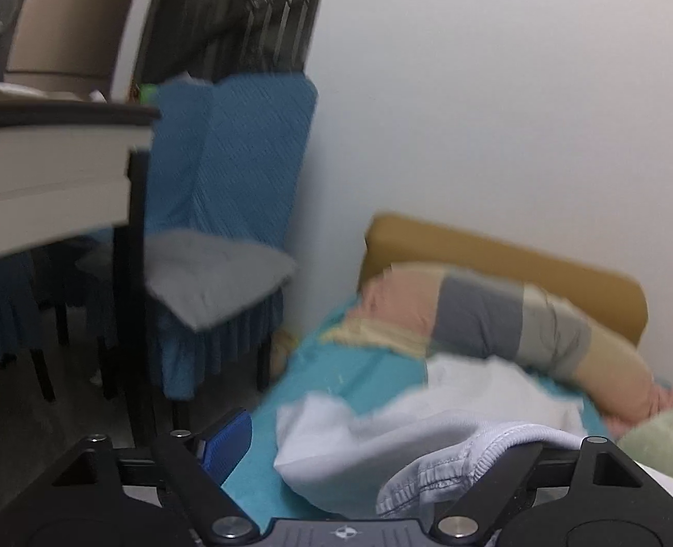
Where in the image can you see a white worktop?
(22,179)

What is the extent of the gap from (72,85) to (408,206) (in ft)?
5.102

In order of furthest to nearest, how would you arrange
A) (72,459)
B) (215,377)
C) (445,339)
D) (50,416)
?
(215,377) → (50,416) → (445,339) → (72,459)

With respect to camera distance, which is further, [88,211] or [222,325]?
[222,325]

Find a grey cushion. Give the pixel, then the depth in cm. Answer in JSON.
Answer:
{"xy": [213, 277], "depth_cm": 81.7}

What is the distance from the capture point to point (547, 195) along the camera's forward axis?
0.986 meters

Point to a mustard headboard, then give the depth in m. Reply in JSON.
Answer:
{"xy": [498, 256], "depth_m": 0.956}

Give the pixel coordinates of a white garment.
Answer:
(394, 442)

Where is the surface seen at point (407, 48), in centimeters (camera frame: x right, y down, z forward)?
(21.6, -72.0, 105.5)

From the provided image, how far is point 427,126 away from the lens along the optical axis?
1.088m

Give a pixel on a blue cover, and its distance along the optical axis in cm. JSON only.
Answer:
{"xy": [234, 168], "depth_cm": 112.0}

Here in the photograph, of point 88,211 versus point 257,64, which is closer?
point 88,211

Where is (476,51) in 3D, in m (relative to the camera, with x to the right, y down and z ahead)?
(0.413, -0.691, 0.973)

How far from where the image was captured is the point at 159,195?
129.5 cm

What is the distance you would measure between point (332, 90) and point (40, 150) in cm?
97.7

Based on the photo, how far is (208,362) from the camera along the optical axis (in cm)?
89.4

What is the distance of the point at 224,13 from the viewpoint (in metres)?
1.301

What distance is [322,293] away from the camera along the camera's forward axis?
1.330m

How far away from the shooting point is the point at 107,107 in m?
0.483

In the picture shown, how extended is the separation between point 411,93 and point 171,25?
47.89 inches

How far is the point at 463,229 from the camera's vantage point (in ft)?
3.620

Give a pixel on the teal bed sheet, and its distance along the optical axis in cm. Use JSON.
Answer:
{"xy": [342, 375], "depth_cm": 57.6}

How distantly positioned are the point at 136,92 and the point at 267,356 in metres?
1.392
